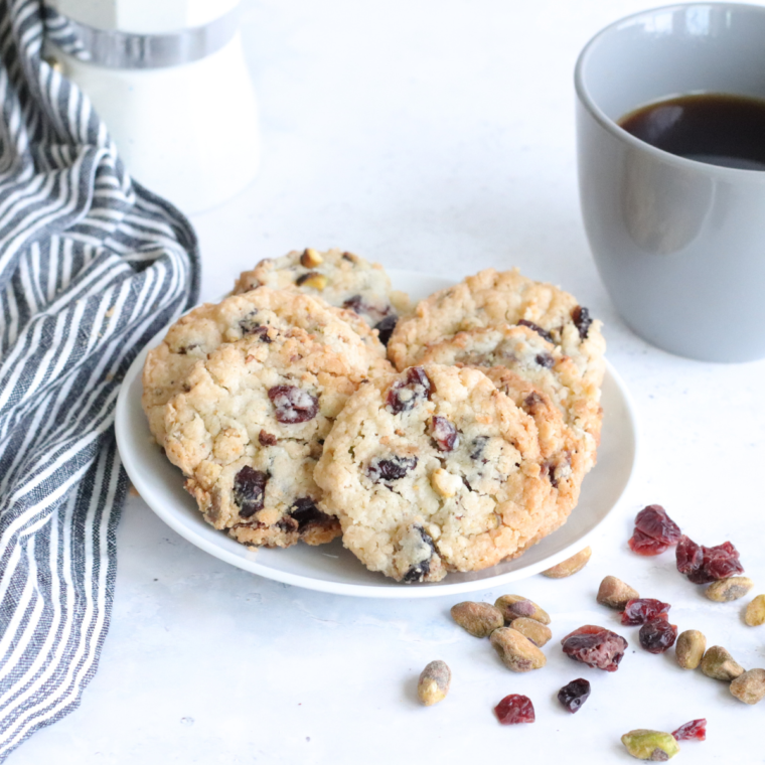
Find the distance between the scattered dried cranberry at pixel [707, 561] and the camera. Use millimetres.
479 mm.
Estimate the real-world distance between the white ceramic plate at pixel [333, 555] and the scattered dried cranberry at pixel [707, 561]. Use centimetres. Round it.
12 cm.
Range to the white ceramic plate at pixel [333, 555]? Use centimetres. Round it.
46 cm.
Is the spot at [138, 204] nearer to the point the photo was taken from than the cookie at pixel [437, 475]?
No.
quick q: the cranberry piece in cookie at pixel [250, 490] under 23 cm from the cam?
No.
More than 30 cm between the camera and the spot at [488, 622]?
Yes.
